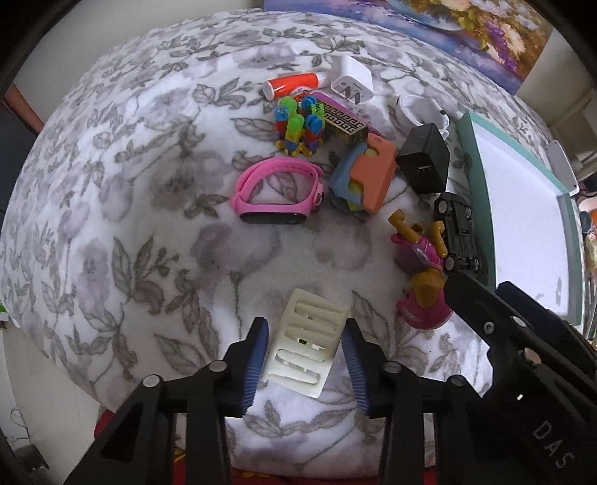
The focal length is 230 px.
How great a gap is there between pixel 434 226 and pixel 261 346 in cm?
13.7

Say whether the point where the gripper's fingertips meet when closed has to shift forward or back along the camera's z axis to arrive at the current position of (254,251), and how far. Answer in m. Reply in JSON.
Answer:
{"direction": "forward", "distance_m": 0.025}

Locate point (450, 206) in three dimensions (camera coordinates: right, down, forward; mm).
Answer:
(113, -43, 145)

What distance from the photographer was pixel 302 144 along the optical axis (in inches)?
6.13

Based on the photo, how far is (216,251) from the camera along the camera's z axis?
0.505 ft

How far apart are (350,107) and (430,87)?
141 millimetres

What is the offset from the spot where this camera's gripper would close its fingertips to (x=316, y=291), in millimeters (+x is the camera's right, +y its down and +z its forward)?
(10, -15, 22)

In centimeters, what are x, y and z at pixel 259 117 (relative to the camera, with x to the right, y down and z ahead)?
(-3.9, -13.2, 17.7)

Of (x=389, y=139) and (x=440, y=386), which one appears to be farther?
(x=389, y=139)

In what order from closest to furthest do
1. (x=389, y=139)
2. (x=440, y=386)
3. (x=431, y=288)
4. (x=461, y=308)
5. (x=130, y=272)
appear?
(x=440, y=386) → (x=461, y=308) → (x=431, y=288) → (x=130, y=272) → (x=389, y=139)

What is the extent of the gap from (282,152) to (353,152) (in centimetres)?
5.7

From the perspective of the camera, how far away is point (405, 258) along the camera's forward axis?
0.482ft

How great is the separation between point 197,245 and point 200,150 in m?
0.087

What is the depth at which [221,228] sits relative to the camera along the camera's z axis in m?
0.157

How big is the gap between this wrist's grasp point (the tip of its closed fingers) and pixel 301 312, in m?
0.018

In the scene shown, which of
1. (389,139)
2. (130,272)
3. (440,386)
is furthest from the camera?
(389,139)

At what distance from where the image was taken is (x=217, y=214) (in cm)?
15.9

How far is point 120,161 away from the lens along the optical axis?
163mm

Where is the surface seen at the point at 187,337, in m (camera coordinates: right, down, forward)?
(-0.081, 0.053, 0.142)

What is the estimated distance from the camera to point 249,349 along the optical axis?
89mm

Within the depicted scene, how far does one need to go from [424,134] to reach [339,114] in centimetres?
6.9

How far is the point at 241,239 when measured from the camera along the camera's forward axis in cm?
15.6

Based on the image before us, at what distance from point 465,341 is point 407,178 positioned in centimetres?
14.6

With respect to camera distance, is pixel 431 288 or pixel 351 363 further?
pixel 431 288

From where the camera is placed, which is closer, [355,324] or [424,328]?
[355,324]

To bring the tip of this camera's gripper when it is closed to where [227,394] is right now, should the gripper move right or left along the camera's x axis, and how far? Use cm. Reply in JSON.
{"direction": "left", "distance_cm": 2.5}

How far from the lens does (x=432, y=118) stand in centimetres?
17.2
